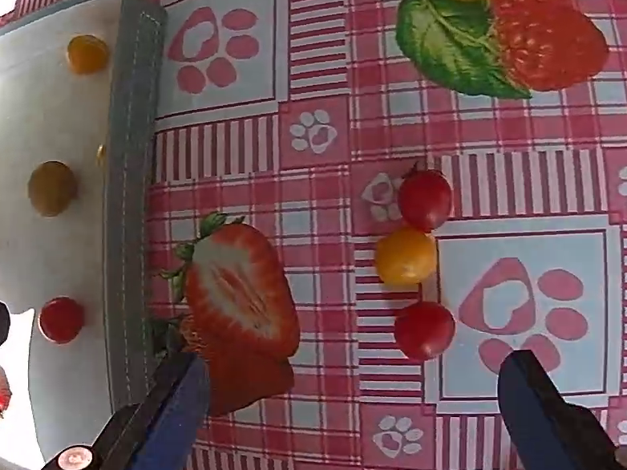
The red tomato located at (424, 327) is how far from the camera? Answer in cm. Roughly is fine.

17 cm

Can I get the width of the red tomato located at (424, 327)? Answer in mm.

22 mm

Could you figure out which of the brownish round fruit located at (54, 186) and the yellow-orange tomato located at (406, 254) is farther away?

the brownish round fruit

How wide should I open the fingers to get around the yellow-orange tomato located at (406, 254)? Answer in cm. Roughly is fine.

2 cm

